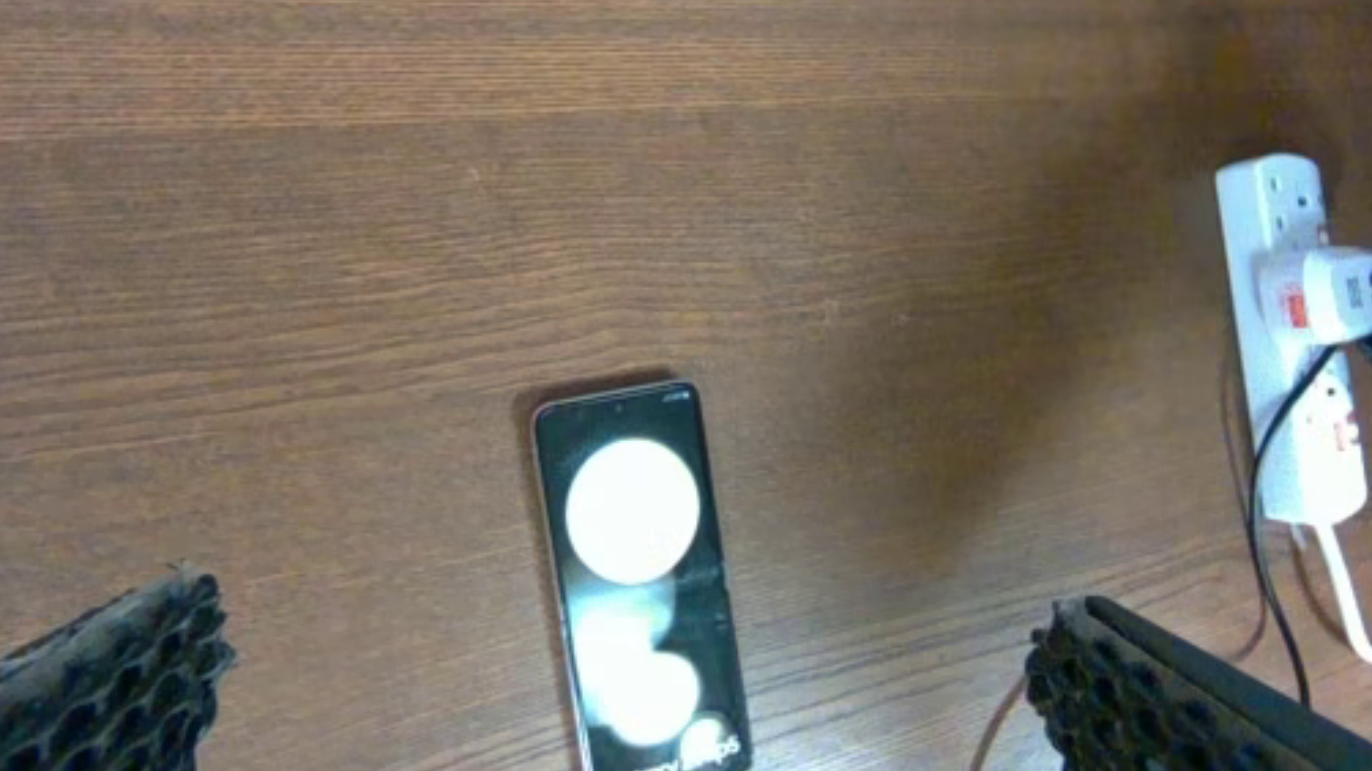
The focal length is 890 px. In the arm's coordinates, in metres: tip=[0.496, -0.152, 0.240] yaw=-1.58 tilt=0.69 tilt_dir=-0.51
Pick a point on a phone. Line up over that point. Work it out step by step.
Phone: pixel (632, 526)
Spot straight below the gripper: (391, 496)
Error right in the picture ≈ 0.092 m
Error up in the picture ≈ -0.012 m
Picture right, in the arm's axes = (cos(yaw), sin(yaw)) = (cos(-1.58), sin(-1.58)) = (-0.009, -1.000)
Picture up, in the arm's axes = (-sin(yaw), cos(yaw)) = (1.000, -0.009)
Move = error right × picture right + error up × picture up = 0.092 × (-0.009, -1.000) + (-0.012) × (1.000, -0.009) = (-0.013, -0.092) m
New position = tip + move = (0.496, -0.152) + (-0.013, -0.092) = (0.483, -0.244) m
Distance to move = √((-0.013)² + (-0.092)²) = 0.093 m
Lined up before the move (within 0.02 m)? 0.093 ≥ 0.02, so no
